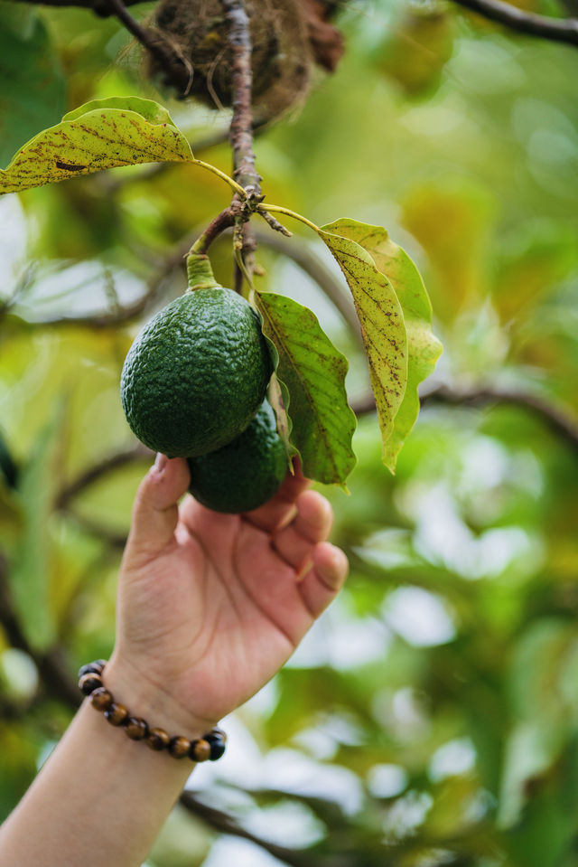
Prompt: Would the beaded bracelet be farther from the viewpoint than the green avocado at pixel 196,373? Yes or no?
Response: yes

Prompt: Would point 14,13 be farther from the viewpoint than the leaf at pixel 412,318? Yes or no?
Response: yes

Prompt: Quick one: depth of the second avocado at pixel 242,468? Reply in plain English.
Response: The camera sees the second avocado at pixel 242,468 at a depth of 57.0 centimetres.

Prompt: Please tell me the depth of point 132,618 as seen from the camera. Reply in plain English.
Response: Point 132,618 sits 62.7 centimetres from the camera.

